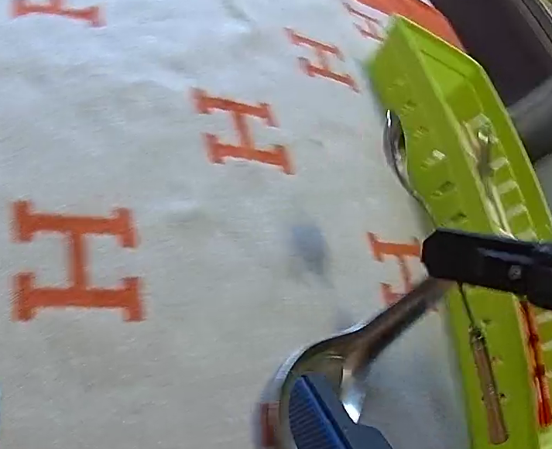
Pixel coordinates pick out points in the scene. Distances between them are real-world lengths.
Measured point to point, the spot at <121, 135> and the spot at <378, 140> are 16.9 cm apart.
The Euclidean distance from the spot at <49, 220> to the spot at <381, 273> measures 16.2 cm.
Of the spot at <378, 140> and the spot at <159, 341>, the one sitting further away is the spot at <378, 140>.
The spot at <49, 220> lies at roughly 15.5 cm from the camera.
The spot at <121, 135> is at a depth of 18.9 cm.
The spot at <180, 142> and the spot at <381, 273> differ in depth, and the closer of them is the spot at <180, 142>.
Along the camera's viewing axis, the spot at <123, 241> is 16.8 cm out.
